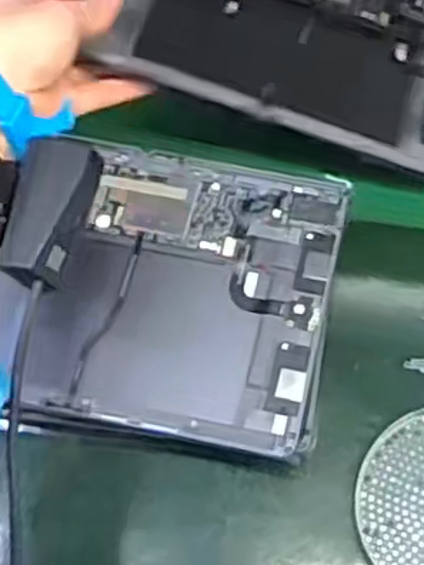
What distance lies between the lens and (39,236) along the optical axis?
1.264ft

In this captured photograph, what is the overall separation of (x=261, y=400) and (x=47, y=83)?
0.20 metres

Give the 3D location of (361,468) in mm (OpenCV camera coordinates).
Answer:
(87, 109, 460)

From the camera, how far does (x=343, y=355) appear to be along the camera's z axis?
0.50 m

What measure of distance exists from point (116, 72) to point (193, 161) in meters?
0.07

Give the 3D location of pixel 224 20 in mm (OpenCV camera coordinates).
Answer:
(9, -171, 533)

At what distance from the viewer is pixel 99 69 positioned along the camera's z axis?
51.6 centimetres

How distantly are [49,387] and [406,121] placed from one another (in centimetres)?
28.3

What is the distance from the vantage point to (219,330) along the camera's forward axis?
462mm

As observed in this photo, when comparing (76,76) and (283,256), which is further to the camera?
(76,76)

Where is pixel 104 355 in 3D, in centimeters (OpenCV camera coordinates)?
(-5.9, 4.2, 46.6)

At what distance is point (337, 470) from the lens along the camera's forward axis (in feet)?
1.52

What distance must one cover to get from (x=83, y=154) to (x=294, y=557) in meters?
0.25

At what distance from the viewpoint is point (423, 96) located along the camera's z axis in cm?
53.9

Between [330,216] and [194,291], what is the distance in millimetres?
91

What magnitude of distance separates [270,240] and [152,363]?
98mm

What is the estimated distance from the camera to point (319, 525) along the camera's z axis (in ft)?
1.49

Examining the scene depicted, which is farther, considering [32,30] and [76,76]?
[76,76]

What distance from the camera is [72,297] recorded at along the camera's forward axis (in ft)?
1.55

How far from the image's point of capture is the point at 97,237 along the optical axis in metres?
0.48
